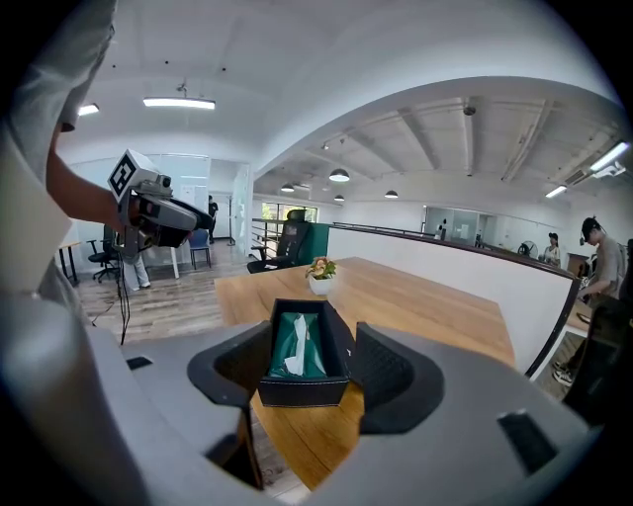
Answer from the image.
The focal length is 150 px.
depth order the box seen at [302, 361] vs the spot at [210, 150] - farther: spot at [210, 150]
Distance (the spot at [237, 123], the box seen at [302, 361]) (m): 4.22
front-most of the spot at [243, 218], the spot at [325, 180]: spot at [243, 218]
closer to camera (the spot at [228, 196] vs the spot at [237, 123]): spot at [237, 123]
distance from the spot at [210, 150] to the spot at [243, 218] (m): 1.78
